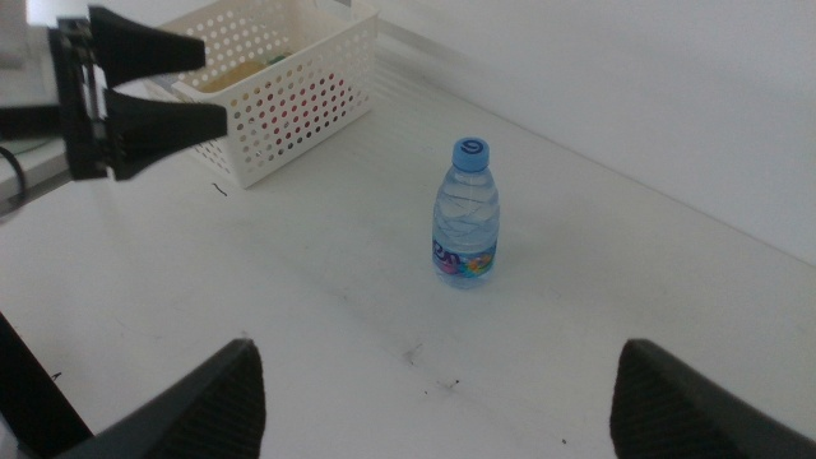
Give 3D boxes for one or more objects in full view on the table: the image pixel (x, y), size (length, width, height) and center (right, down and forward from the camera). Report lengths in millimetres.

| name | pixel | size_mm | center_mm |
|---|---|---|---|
| clear plastic water bottle | [466, 209] | [57, 31, 173] | [54, -4, 542] |

